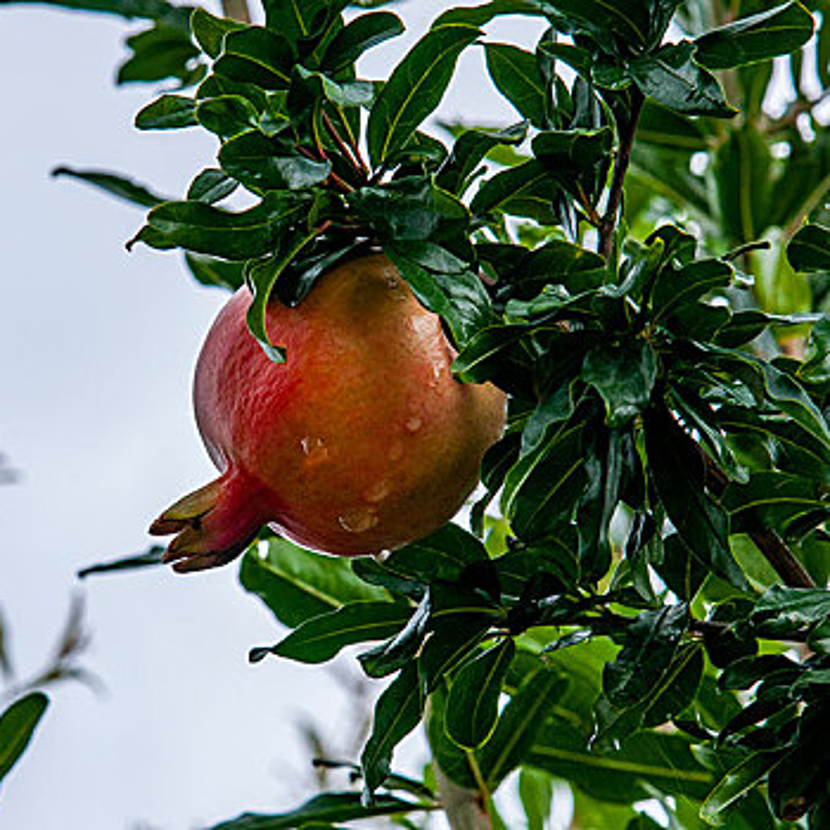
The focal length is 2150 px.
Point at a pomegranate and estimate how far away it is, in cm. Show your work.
Position in the image: (330, 423)
Opposite edges: (150, 532), (454, 352)
Span in pixels = √((454 − 150)² + (532 − 352)²) = 353 px
Real span ≈ 8.0 cm
Depth = focal length × real span ÷ span in pixels = 2150 × 8.0 ÷ 353 = 48.7 cm
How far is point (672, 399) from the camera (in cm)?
48.0
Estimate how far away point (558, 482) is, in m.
0.49
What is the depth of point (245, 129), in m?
0.47
